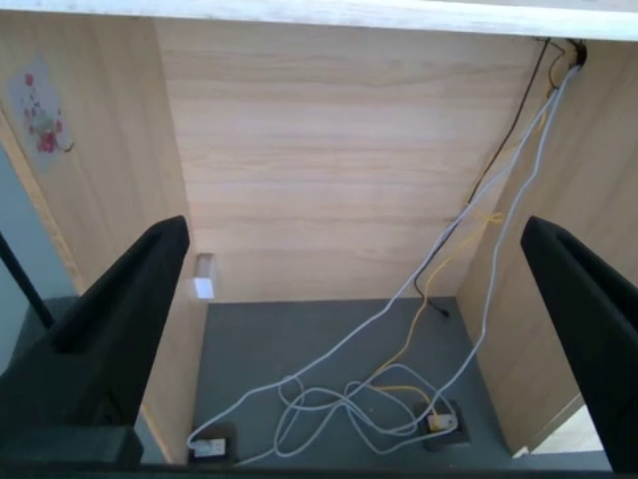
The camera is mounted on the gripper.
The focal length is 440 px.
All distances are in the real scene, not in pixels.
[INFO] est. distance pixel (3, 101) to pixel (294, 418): 92 centimeters
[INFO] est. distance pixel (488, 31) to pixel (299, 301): 103 centimeters
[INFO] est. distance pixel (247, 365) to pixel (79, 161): 79 centimeters
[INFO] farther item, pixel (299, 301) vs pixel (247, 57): pixel (299, 301)
